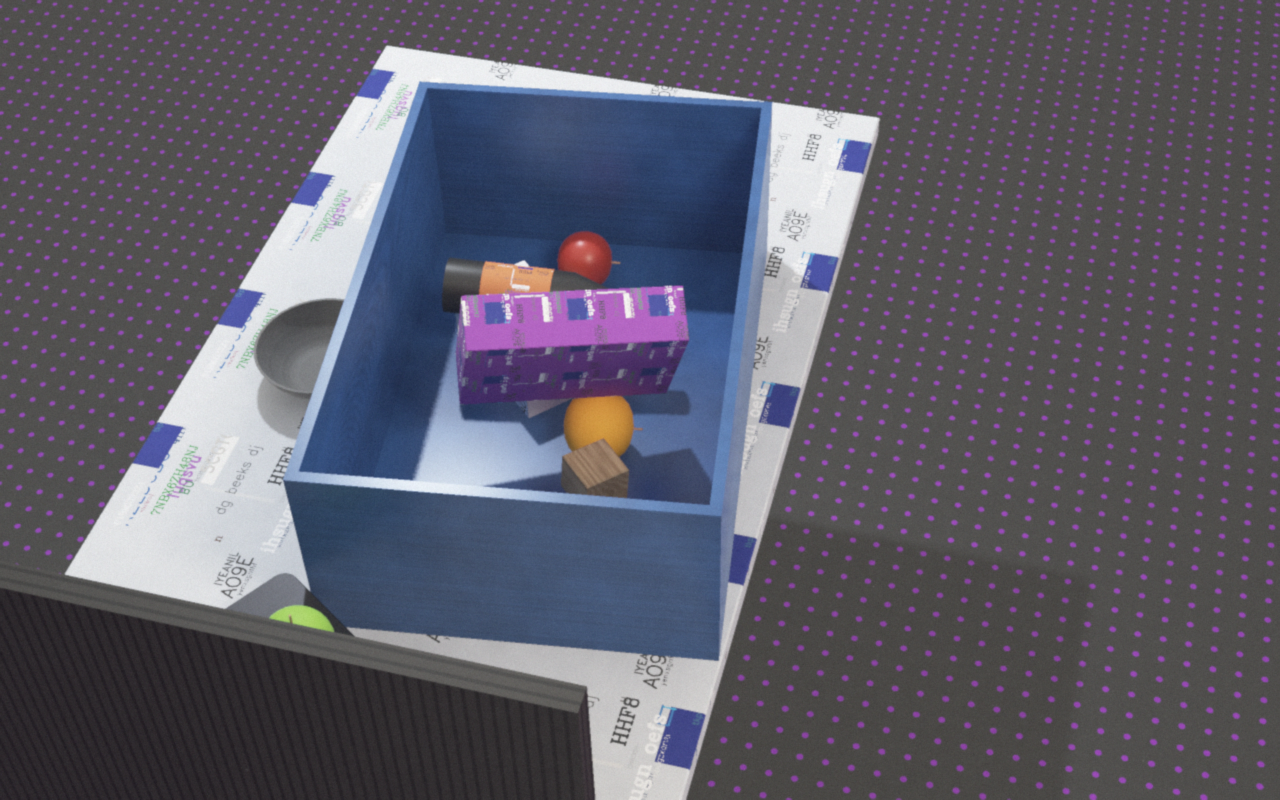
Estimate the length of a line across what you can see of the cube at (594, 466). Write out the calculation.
True size ≈ 6.5 cm
Edge pixels: (562, 464), (628, 469)
Size in pixels = √((628 - 562)² + (469 - 464)²) = 66 px
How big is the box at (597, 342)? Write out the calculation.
True size ≈ 22.5 cm
Edge pixels: (456, 350), (688, 338)
Size in pixels = √((688 - 456)² + (350 - 338)²) = 232 px
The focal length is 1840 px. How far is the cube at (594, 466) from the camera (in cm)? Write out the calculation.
Distance from the camera = focal length · true size / size in pixels = 1840 · 6.5 / 66 = 181.2 cm
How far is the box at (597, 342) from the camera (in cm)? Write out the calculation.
Distance from the camera = focal length · true size / size in pixels = 1840 · 22.5 / 232 = 178.4 cm
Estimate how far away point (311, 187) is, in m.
2.298
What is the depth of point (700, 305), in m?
2.131
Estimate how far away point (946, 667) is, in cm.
263.9
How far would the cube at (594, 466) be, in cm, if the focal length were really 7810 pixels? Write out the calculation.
Distance from the camera = focal length · true size / size in pixels = 7810 · 6.5 / 66 = 769.2 cm
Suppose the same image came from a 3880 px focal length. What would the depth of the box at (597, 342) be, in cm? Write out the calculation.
Distance from the camera = focal length · true size / size in pixels = 3880 · 22.5 / 232 = 376.3 cm
